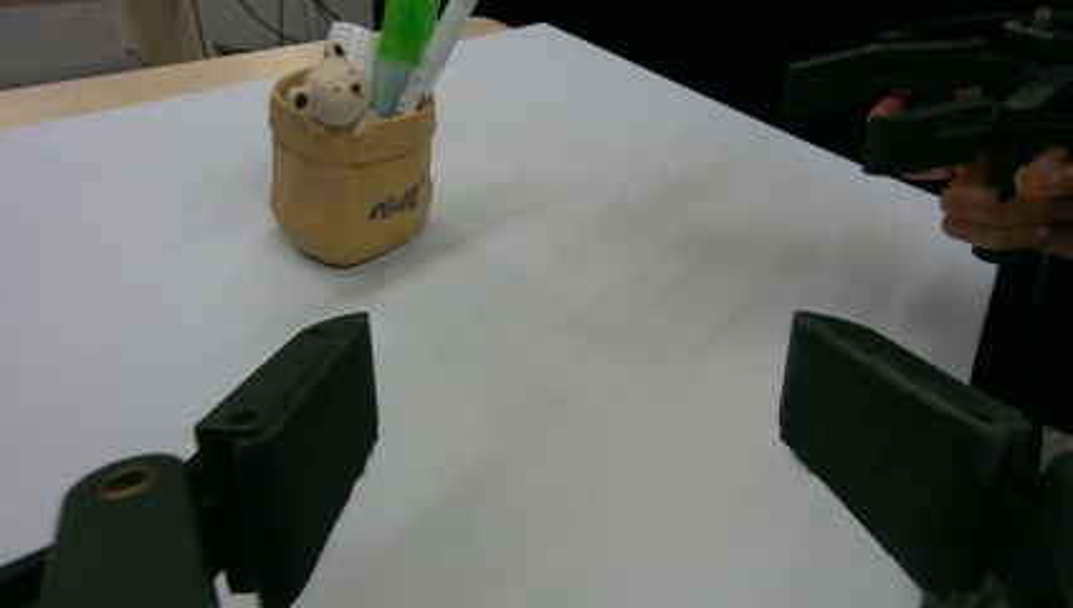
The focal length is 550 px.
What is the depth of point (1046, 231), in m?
0.267
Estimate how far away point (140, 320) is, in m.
0.237
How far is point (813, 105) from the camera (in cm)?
27.6
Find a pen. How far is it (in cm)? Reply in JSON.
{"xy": [416, 31], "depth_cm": 25.6}
